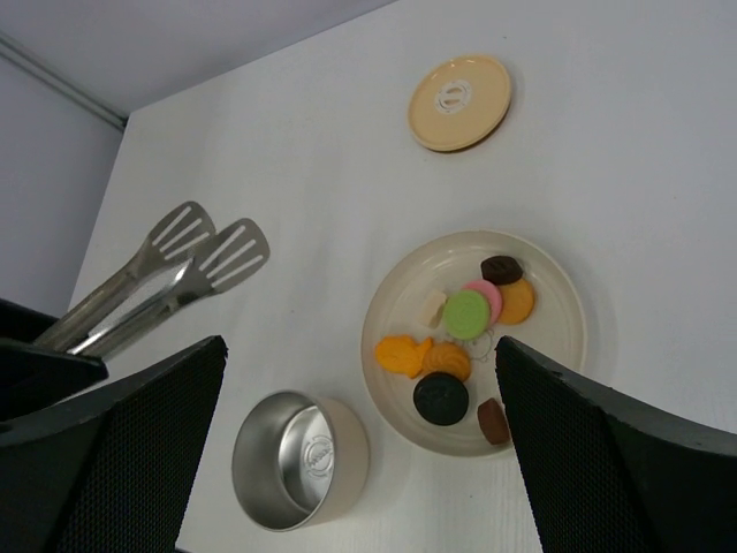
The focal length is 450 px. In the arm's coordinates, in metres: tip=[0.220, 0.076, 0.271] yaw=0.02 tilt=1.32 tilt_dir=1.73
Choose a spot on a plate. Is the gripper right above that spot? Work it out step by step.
Plate: pixel (441, 265)
Where the gripper would land: (525, 420)
Error right in the picture ≈ -0.057 m
Error up in the picture ≈ 0.147 m
Picture right, in the arm's axes = (cos(yaw), sin(yaw)) = (cos(0.02), sin(0.02)) = (1.000, 0.020)
Picture up, in the arm's axes = (-sin(yaw), cos(yaw)) = (-0.020, 1.000)
Move = error right × picture right + error up × picture up = -0.057 × (1.000, 0.020) + 0.147 × (-0.020, 1.000) = (-0.060, 0.146) m
Goal = tip + move = (0.220, 0.076) + (-0.060, 0.146) = (0.160, 0.222) m
Length of the move = √((-0.060)² + 0.146²) = 0.158 m
Lined up (within 0.02 m)? 0.158 ≥ 0.02, so no
